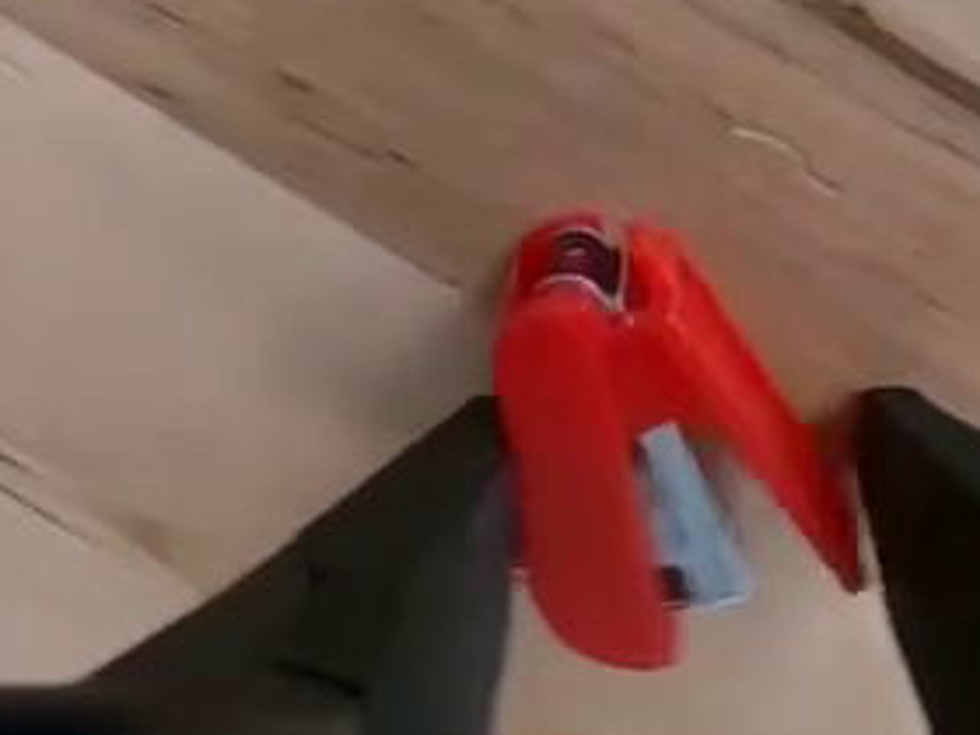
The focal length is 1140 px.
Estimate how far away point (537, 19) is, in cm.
8.4
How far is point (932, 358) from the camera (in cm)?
9.3
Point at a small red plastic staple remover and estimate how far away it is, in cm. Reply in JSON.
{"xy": [628, 376], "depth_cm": 8.7}
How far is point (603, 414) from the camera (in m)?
0.087
